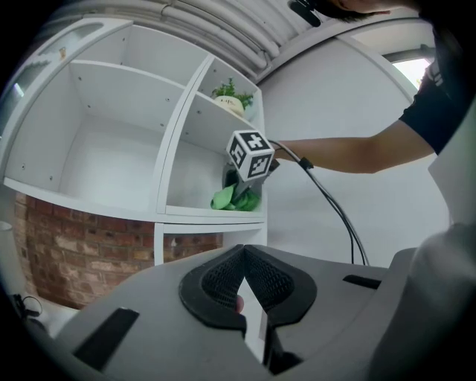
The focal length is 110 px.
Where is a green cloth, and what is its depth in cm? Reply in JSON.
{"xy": [248, 202], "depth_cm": 33.0}
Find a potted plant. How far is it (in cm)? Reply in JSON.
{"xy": [235, 102], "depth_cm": 32.1}
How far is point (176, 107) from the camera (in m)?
0.20
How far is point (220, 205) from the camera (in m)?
0.30
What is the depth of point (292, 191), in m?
0.63
